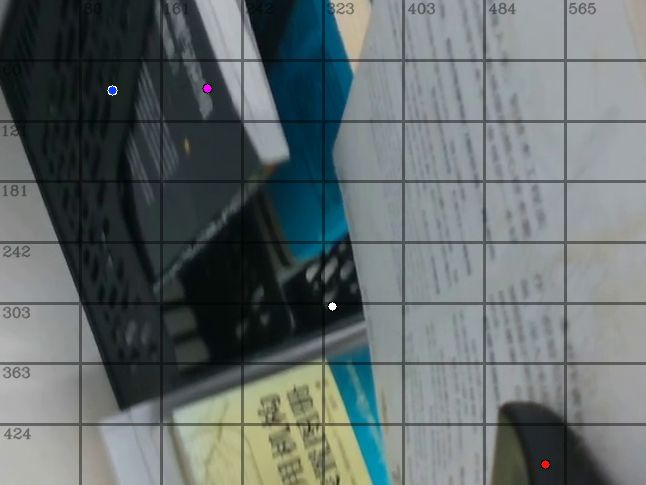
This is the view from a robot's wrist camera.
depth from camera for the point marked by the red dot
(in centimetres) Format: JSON {"answer_cm": 8.9}
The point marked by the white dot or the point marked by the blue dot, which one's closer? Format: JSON {"answer": "point marked by the blue dot"}
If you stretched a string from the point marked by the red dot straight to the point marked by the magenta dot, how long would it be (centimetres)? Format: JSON {"answer_cm": 24.3}
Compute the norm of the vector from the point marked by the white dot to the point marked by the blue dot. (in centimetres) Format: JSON {"answer_cm": 20.8}
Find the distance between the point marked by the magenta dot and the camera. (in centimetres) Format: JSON {"answer_cm": 30.1}
